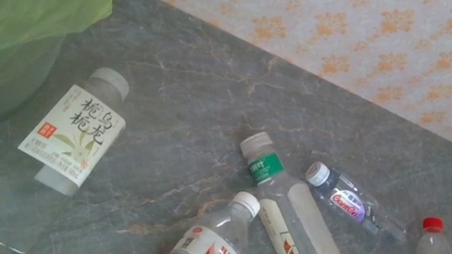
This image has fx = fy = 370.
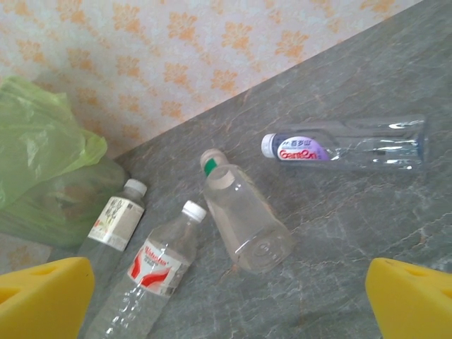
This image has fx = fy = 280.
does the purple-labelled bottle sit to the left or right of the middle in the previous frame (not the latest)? right
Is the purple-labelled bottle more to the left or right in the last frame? right
